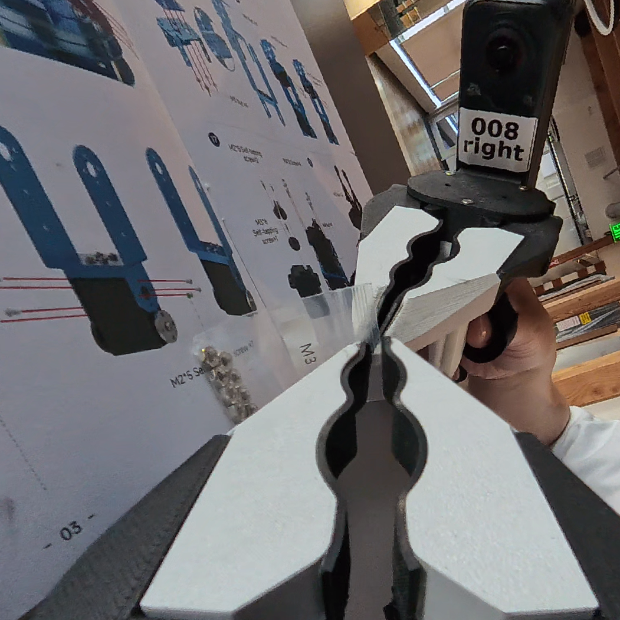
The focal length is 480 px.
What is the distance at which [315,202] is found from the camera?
0.882ft

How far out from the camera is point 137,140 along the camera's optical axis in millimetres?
150

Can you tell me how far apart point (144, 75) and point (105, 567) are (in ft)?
0.485

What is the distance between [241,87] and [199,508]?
0.209 metres

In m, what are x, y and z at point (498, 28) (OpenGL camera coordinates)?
(0.083, 0.119, -0.217)

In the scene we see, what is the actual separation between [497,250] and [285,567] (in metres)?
0.167

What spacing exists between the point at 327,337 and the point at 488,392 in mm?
223

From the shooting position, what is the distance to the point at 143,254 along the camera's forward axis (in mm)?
135

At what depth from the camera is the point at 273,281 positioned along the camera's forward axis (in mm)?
194

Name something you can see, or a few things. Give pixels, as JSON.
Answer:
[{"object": "clear bag", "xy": [304, 317]}]

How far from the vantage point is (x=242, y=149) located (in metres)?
0.218

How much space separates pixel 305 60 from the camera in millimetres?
354

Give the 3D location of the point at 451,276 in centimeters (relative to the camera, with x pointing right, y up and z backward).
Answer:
(5.5, 1.1, -17.8)

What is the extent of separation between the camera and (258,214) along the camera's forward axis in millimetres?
206

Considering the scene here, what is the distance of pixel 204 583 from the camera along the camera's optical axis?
6.5cm
